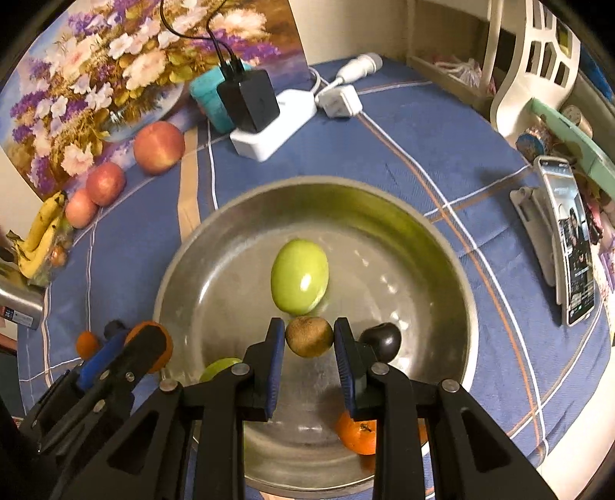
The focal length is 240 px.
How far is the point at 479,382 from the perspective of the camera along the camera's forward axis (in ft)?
0.416

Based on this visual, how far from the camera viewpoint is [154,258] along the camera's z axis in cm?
21.7

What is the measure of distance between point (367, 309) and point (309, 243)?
6.4 cm

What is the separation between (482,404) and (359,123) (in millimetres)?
315

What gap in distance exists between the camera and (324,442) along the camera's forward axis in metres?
0.134

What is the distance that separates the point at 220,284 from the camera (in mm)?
192

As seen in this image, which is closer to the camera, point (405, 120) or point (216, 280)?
point (216, 280)

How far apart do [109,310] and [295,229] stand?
0.800 feet

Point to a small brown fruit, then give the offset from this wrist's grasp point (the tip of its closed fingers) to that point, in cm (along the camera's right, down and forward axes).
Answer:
[309,337], offset (0.1, 0.0, -1.3)

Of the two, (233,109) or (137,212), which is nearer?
(233,109)

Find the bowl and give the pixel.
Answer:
[442,246]

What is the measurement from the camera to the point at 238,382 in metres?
0.071

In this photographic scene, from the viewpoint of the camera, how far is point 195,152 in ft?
0.902

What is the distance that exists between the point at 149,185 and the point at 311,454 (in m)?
0.367

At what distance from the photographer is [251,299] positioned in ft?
0.606

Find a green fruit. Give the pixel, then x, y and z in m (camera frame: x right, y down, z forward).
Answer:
(300, 282), at (-0.004, 0.011, 0.146)

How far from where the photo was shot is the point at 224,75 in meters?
0.167

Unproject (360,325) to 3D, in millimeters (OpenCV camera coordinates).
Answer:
(39, 44, 164)

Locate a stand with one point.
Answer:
[537, 229]

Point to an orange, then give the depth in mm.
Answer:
(358, 437), 107 mm

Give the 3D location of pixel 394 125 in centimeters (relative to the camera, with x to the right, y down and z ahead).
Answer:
(10.7, -16.8, 23.7)

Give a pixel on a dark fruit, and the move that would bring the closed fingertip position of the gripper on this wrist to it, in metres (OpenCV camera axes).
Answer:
[381, 340], offset (0.046, 0.011, 0.007)

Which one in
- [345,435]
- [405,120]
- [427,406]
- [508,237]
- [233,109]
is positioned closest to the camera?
[427,406]
